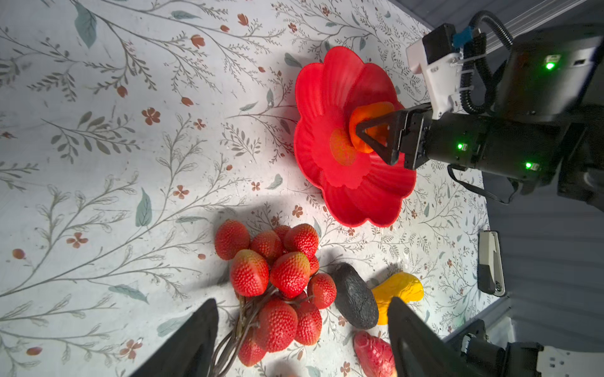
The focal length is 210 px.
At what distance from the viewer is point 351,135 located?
0.347 m

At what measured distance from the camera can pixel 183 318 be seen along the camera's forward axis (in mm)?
216

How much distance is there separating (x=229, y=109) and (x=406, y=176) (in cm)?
30.2

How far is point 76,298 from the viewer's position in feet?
0.587

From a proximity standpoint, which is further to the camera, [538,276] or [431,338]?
[538,276]

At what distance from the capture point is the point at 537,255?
0.594 m

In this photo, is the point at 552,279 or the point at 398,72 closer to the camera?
the point at 398,72

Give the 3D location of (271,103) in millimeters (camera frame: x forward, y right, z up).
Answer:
(295, -43, 111)

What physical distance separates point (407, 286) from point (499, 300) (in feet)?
1.635

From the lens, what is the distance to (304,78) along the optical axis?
0.881ft

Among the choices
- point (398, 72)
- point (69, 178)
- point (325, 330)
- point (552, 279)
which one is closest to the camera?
point (69, 178)

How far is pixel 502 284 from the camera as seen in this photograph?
0.541 m

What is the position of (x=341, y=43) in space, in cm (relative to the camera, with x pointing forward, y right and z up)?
(38.4, 7.0, 24.5)

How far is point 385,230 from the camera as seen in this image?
39.0 centimetres

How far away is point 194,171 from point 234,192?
4.8cm

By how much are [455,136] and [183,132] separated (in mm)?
309

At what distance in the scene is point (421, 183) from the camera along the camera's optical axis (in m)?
0.466

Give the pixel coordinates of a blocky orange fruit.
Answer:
(356, 119)
